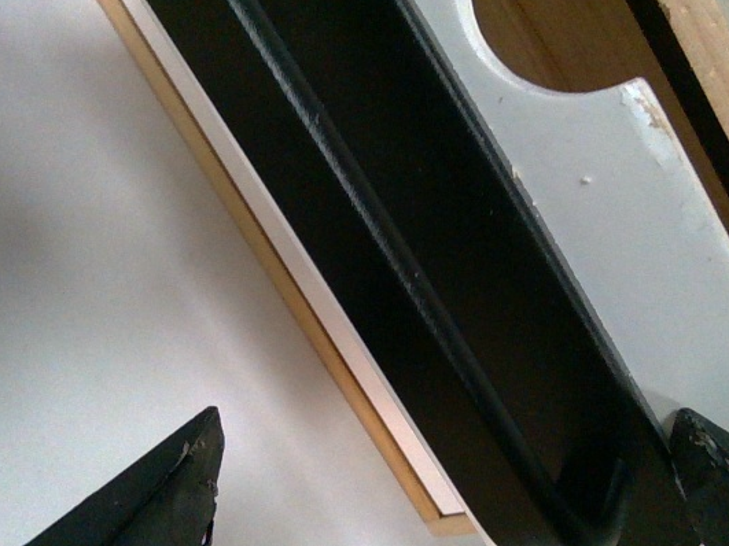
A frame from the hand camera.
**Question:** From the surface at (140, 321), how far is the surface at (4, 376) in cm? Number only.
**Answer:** 5.3

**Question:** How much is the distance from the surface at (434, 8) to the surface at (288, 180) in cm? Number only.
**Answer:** 4.0

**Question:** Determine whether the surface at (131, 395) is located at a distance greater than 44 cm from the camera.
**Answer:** no

